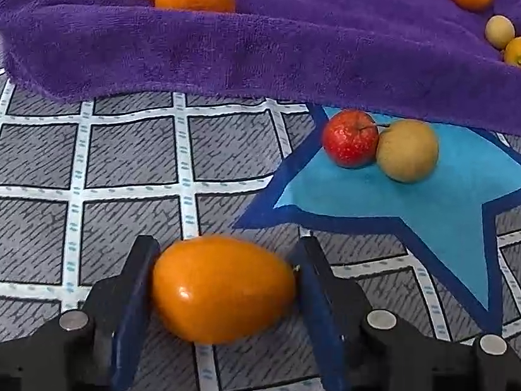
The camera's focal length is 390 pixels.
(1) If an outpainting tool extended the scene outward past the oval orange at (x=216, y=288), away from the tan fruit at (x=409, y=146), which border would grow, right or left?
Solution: Left.
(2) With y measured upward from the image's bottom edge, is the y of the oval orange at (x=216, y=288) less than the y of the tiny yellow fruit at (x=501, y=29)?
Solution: Yes.
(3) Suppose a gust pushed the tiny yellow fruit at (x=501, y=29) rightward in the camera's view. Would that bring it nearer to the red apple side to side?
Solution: No.
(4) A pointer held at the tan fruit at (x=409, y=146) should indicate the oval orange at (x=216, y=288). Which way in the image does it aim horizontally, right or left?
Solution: Left.
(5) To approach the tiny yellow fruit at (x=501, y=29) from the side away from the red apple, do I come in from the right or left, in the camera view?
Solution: Right.
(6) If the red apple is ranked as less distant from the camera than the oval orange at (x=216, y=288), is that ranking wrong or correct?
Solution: Wrong.
